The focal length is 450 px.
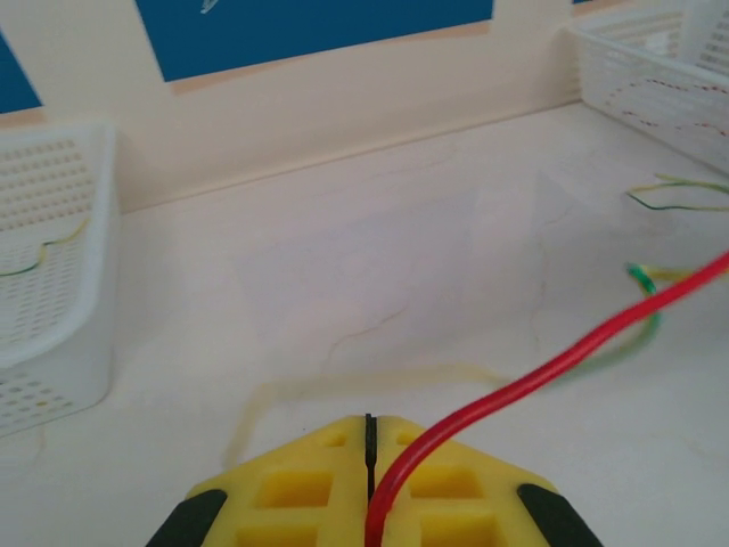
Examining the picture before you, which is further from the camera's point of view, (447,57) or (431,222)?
(447,57)

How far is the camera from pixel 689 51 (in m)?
0.676

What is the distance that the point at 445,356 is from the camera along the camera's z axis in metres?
0.343

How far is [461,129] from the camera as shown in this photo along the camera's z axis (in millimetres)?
662

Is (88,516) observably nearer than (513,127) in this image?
Yes

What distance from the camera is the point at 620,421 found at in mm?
293

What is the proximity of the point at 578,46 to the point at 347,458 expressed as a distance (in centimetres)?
69.0

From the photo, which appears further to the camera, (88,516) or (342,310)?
(342,310)

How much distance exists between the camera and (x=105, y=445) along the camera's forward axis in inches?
12.16

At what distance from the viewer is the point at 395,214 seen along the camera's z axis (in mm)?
487

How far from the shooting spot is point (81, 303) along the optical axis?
26.6 cm

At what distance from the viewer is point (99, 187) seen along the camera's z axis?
372 mm

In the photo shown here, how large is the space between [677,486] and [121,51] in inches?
23.51

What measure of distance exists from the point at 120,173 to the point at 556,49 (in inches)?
24.12

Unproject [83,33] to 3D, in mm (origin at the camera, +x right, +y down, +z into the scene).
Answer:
(-280, -238, 440)

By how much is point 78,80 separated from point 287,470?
1.764ft

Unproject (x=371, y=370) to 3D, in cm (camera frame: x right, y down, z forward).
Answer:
(0.5, 7.4, 33.9)

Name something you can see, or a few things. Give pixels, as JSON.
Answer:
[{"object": "red cable", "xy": [547, 369]}]
